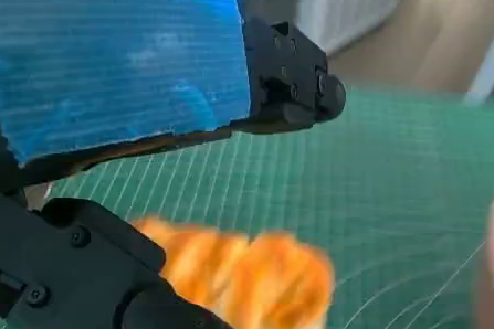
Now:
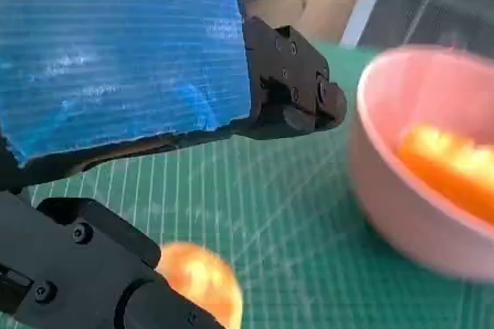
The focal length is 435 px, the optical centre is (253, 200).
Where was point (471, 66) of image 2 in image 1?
out of view
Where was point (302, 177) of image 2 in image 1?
[407, 314]
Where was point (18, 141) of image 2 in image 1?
on the gripper
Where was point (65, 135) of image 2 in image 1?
on the gripper
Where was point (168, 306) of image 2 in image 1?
on the gripper
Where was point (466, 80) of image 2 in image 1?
out of view
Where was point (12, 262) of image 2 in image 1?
on the gripper
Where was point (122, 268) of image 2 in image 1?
on the gripper
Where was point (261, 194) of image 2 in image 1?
out of view
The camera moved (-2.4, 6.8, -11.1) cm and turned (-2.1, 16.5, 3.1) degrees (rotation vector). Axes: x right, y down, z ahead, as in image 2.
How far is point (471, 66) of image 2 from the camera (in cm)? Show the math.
Match in image 1: out of view, so can't triangulate
Depth by eye ≈ 35.4 cm
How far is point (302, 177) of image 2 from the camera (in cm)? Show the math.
Match in image 1: (407, 314)
Lens distortion: small
Without the rotation = (407, 314) rotated by (2.1, -16.5, -3.1) degrees = (280, 286)
Parallax in y = 286 - 177 = 109 px
Pixels from centre = 286 - 200 = 86 px
Depth = (focal length · move down - pixels from centre · move ahead) / parallax = (435 · 6.8 - 86 · (-11.1)) / 109 = (2958 - (-954.6)) / 109 = 3912.6 / 109 = 35.9 cm
